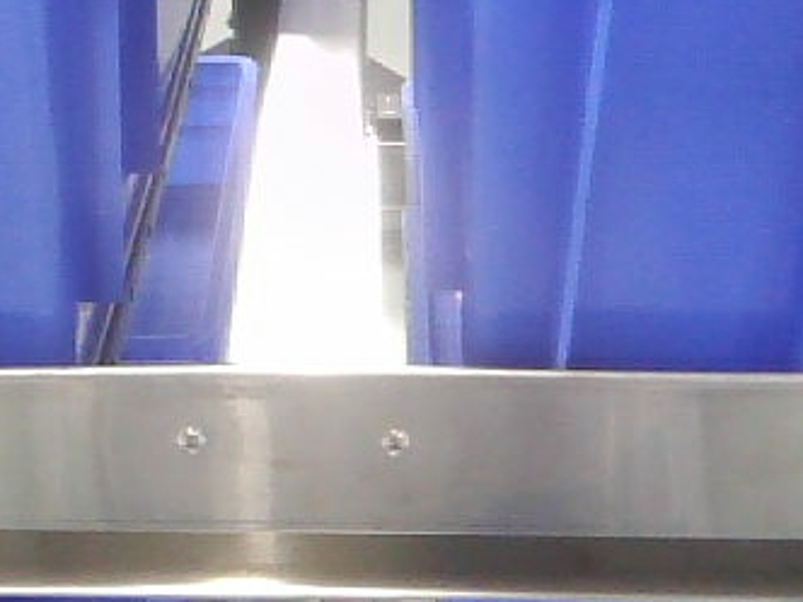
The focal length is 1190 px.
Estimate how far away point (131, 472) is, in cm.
34.5
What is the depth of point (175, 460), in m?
0.341
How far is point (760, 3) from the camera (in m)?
0.273
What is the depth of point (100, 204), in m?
0.340
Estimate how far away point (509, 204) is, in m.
0.304
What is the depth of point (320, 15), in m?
0.503
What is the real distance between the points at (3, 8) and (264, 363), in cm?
12.1
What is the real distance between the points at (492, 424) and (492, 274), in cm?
4.4
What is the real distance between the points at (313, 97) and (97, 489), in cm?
16.7
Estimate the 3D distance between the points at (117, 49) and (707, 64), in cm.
14.9
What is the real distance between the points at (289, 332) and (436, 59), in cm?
9.0
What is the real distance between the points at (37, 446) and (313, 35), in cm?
21.2
